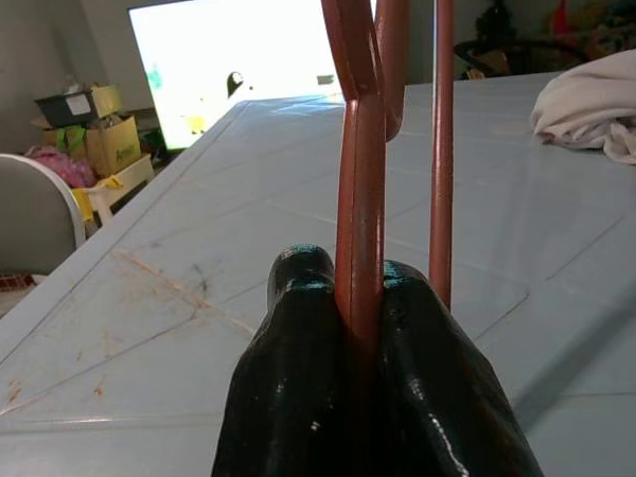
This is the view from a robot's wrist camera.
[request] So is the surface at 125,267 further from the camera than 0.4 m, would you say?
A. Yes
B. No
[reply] B
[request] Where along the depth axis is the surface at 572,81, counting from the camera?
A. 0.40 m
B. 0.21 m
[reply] A
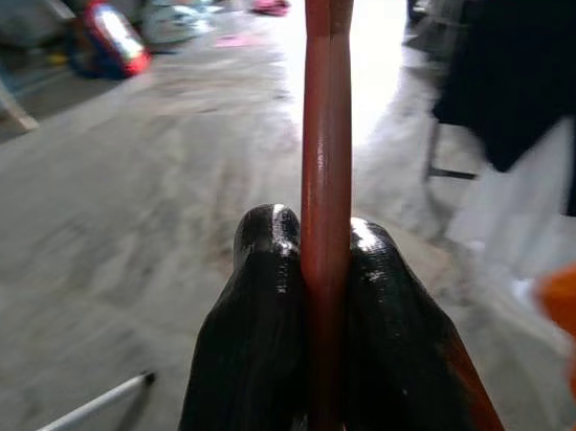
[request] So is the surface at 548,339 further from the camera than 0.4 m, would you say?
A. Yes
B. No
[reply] A
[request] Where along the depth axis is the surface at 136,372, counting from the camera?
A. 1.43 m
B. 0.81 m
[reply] B
